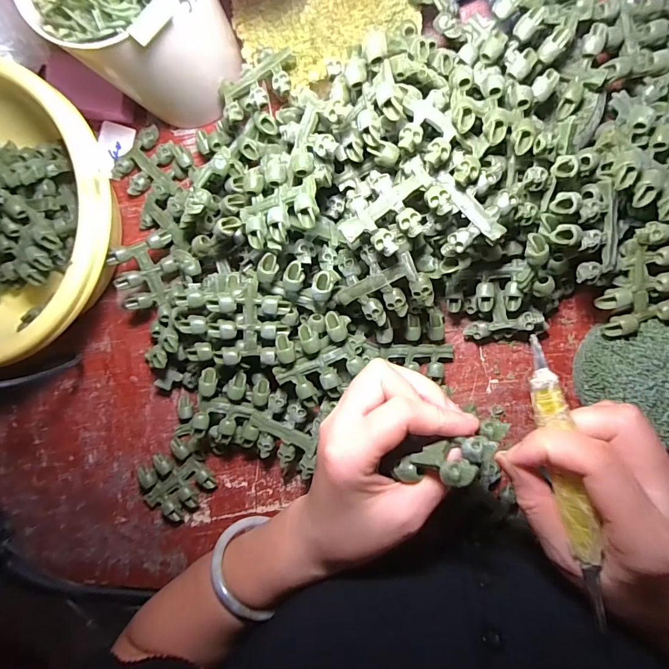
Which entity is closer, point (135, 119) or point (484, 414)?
point (484, 414)

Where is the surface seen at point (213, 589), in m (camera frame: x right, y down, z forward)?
(-0.085, 0.180, 0.282)

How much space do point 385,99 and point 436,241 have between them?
8.8cm

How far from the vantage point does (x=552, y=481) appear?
0.21 meters

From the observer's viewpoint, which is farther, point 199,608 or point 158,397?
point 158,397

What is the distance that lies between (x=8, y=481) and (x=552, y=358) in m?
0.50

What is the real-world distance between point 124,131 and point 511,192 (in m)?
0.34

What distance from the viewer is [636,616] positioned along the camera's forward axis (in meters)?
0.21

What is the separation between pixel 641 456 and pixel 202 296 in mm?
274

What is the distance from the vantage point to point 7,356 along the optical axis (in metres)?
0.29

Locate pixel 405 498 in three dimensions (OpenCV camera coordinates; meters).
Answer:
(0.039, 0.090, 0.219)

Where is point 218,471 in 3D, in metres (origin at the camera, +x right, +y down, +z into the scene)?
(-0.103, 0.122, 0.355)

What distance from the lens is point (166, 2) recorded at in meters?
0.24

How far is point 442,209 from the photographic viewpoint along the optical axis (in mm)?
234

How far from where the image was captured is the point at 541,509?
0.21 meters

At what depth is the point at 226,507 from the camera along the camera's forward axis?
1.168 ft

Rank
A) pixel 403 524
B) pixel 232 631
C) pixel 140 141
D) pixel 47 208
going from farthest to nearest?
pixel 140 141
pixel 47 208
pixel 232 631
pixel 403 524

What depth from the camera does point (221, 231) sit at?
278mm

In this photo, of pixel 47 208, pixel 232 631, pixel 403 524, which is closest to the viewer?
pixel 403 524

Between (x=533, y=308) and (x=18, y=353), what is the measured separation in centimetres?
38.3

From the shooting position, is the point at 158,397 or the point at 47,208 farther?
the point at 158,397

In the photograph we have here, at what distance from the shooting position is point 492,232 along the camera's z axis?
23.8 centimetres

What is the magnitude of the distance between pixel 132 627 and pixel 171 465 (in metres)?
0.12
